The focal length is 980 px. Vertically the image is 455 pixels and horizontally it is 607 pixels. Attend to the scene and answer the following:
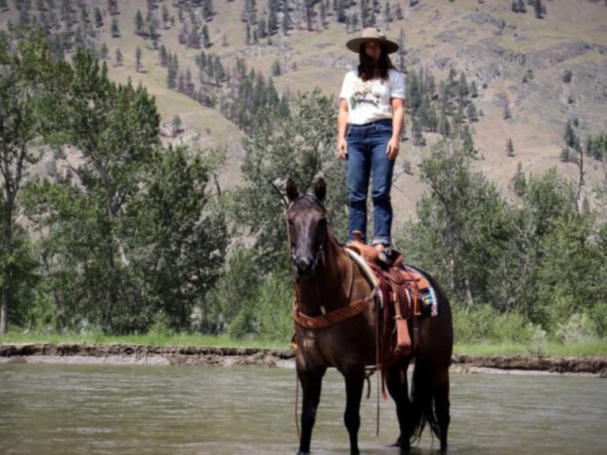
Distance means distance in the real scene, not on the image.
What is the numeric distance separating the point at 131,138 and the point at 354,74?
44995 millimetres

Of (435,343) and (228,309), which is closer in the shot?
(435,343)

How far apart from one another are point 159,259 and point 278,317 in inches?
611

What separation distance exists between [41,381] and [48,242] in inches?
1789

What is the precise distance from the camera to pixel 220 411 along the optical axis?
12.7 m

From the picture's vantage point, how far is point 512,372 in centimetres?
2869

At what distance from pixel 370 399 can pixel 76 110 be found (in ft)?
130

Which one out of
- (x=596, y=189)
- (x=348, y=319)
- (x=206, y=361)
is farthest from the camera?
(x=596, y=189)

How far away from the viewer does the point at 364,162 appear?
9.57 meters

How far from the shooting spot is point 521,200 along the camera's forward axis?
251 ft

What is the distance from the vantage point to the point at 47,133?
168 ft

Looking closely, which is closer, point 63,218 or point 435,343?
point 435,343

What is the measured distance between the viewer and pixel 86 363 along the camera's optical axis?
91.3 ft

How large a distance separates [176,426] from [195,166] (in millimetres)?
48795

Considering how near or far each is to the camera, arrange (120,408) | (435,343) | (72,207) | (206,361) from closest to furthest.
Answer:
(435,343) < (120,408) < (206,361) < (72,207)

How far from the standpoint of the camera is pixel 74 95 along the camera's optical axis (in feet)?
172

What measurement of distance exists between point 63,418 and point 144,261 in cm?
4542

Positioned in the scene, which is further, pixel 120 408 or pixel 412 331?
pixel 120 408

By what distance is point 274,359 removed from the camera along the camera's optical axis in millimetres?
30187

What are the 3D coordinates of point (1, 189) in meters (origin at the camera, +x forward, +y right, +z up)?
(53.68, -16.48, 2.05)

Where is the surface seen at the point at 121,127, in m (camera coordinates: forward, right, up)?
(52.78, -9.78, 5.38)

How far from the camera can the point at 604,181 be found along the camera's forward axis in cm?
6407

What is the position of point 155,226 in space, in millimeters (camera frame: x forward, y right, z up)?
(56497, -8514, 68)
